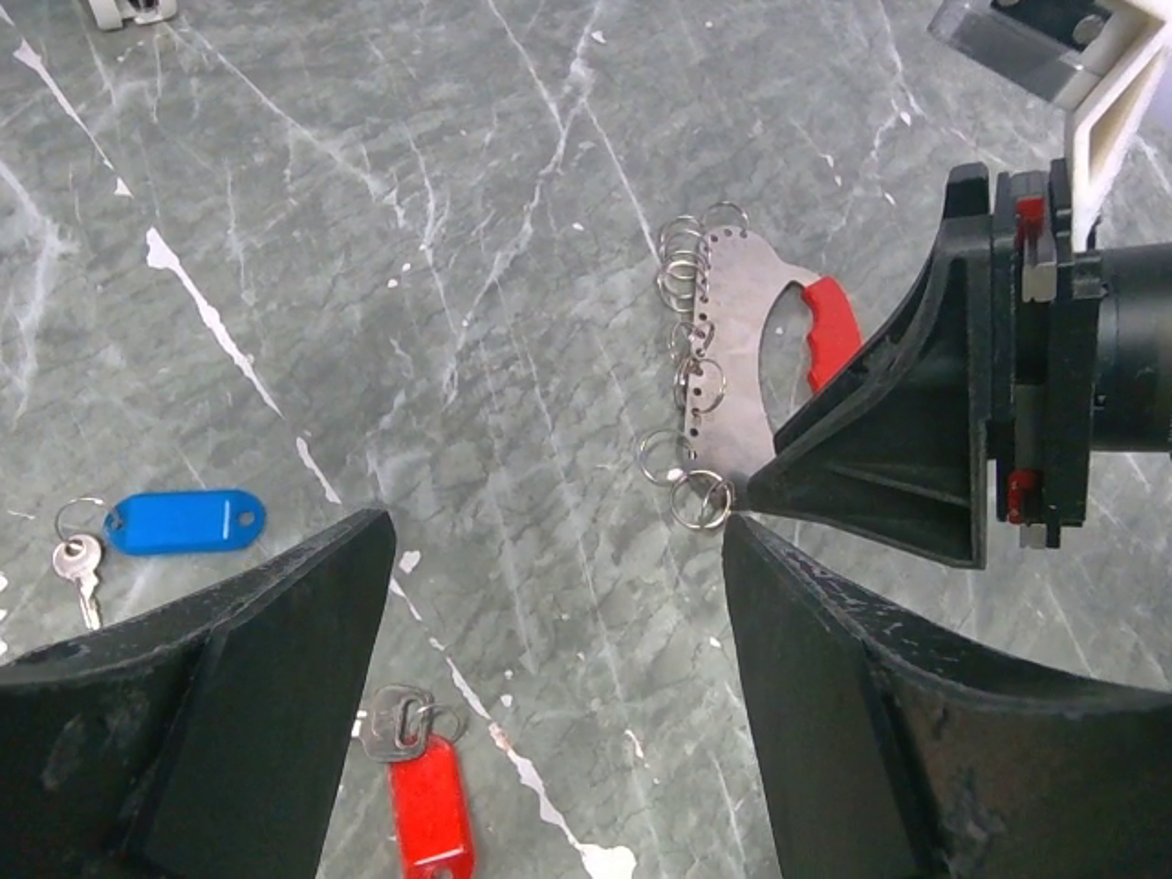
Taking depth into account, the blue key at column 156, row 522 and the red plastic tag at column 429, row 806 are 5 inches apart.
